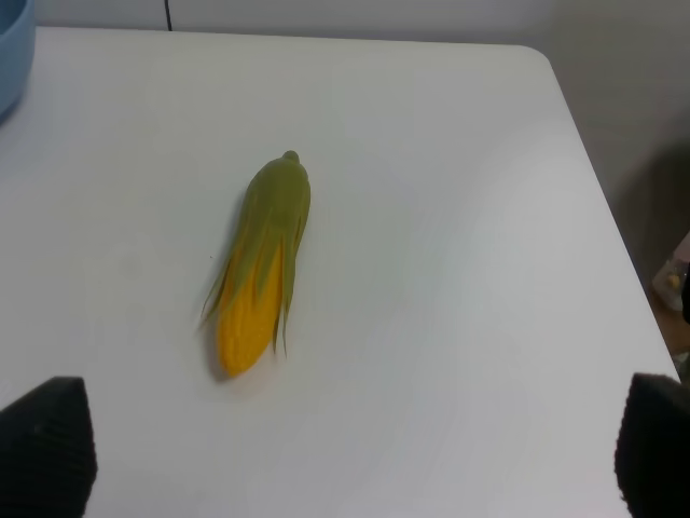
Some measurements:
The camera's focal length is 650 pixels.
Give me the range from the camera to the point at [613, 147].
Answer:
Maybe 86.7 cm.
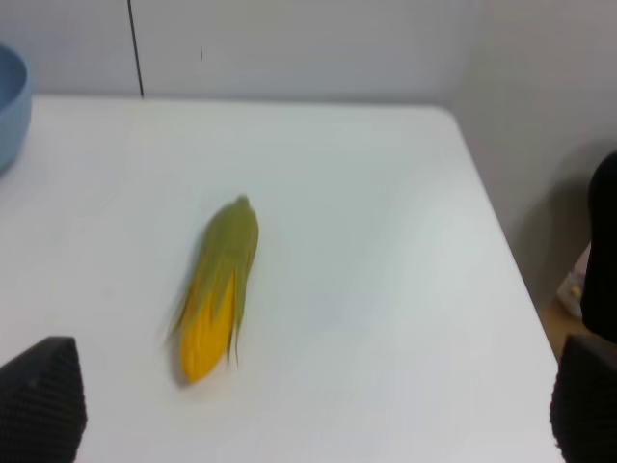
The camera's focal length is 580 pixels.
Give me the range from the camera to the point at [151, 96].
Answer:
Maybe 71.3 cm.
